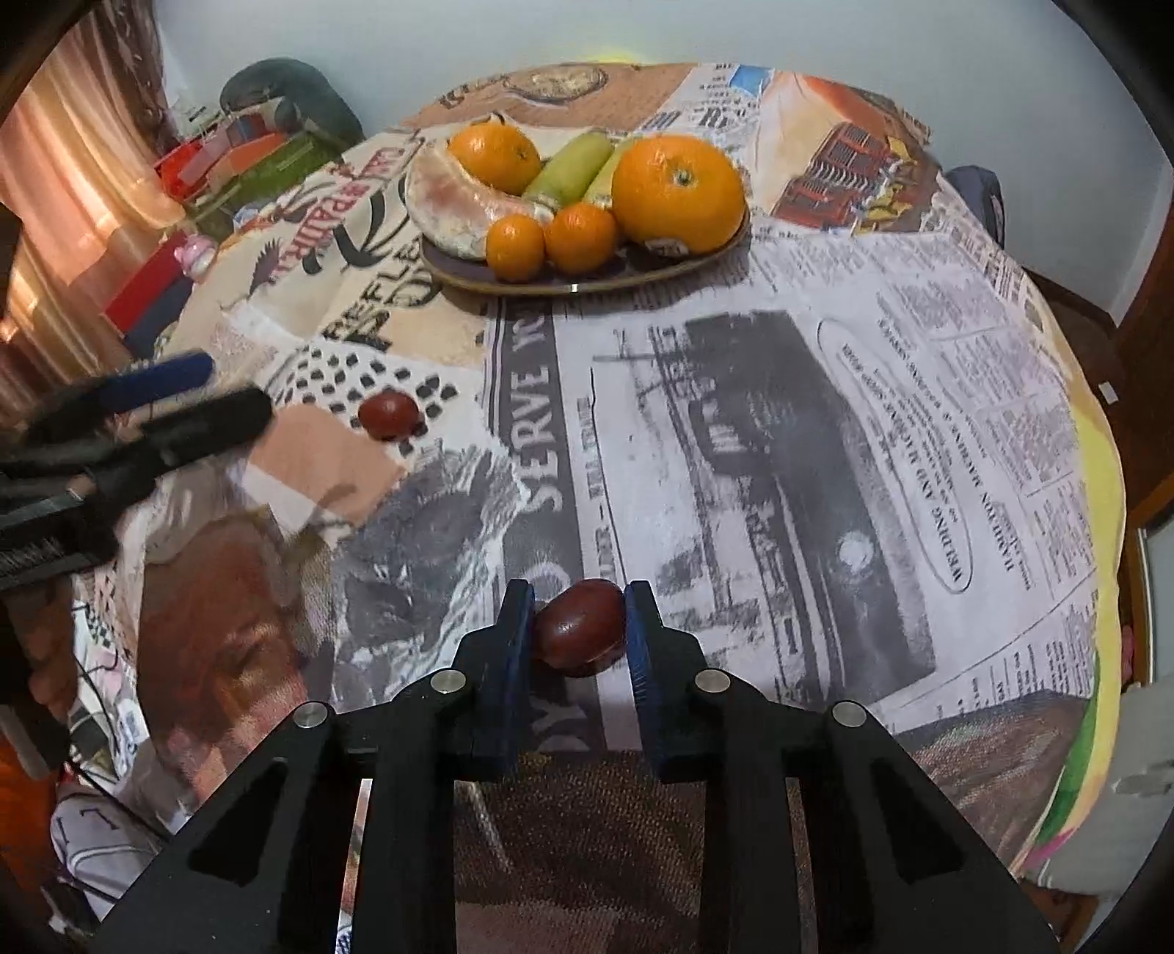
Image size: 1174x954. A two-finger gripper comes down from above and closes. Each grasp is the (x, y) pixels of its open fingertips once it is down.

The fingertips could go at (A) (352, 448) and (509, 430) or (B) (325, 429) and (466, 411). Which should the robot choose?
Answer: B

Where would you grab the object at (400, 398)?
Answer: [[351, 419], [436, 423]]

